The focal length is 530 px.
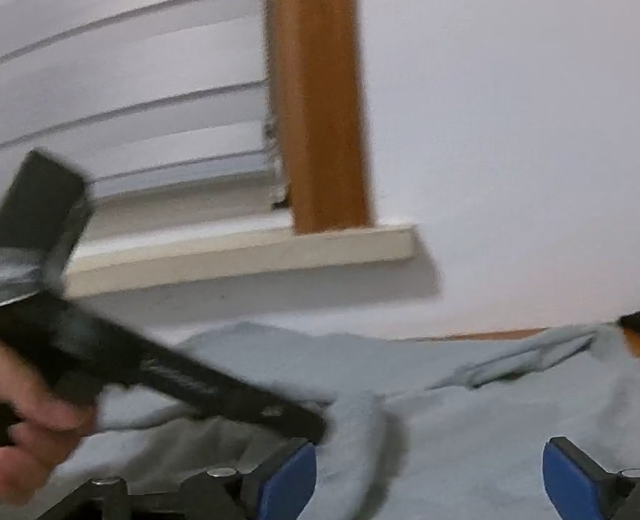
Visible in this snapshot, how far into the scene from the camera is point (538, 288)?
494 mm

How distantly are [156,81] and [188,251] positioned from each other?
0.670 ft

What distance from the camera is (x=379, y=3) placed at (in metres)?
0.467

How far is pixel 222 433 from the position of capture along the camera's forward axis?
308 mm

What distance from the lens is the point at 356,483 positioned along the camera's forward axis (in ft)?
0.805

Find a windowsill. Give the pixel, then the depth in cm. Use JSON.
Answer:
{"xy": [247, 254], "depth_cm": 47.4}

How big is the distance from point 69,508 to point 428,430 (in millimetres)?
243

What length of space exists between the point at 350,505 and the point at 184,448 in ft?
0.383

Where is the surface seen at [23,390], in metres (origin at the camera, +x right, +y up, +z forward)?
(-0.112, -0.043, 0.172)

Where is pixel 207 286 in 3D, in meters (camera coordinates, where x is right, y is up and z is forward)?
(-0.108, -0.023, 0.508)

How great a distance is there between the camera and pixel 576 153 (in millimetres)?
478

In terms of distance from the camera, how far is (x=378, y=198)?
19.23 inches

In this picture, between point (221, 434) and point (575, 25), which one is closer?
point (221, 434)

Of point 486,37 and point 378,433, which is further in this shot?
point 486,37

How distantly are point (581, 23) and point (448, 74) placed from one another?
0.154 metres

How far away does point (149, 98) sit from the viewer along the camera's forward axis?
21.52 inches

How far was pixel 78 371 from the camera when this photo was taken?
0.615 feet
